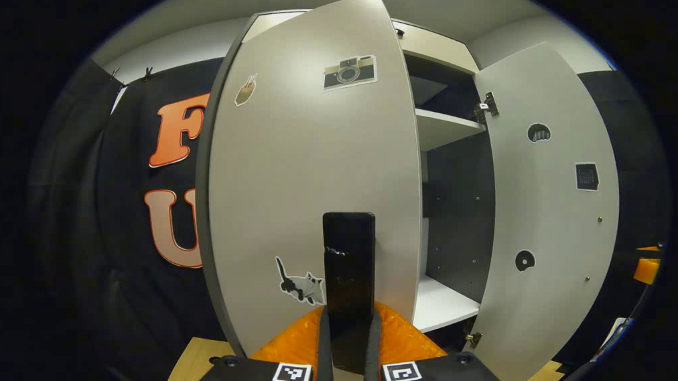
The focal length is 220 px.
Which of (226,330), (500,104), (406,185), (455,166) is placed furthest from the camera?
(455,166)

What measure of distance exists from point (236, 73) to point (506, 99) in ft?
1.540

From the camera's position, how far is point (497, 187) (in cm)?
33.8

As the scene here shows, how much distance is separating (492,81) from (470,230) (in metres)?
0.395

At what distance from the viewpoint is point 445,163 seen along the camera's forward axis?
540 millimetres

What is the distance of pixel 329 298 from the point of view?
10.6cm

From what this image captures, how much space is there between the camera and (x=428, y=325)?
30.4 cm

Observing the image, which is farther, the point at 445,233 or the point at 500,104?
the point at 445,233

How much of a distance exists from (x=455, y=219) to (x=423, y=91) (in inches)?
16.66

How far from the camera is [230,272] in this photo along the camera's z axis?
22.7cm

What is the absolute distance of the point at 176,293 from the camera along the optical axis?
1.890 ft

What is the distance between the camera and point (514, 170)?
292mm

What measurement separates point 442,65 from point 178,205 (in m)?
0.902

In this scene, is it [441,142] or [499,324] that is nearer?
[499,324]

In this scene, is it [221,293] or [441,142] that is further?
[441,142]

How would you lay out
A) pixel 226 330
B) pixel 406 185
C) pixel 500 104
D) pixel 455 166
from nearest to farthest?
1. pixel 406 185
2. pixel 226 330
3. pixel 500 104
4. pixel 455 166

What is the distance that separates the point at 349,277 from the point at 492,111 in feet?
1.485

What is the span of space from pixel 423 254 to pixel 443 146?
400mm

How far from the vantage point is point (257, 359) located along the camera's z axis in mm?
61

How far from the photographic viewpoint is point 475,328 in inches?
12.28

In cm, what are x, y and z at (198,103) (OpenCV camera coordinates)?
(-54.9, -40.5, 64.8)

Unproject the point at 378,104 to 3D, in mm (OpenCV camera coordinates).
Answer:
(30, -75, 150)

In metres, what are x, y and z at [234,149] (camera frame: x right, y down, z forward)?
(-0.122, -0.057, 0.228)
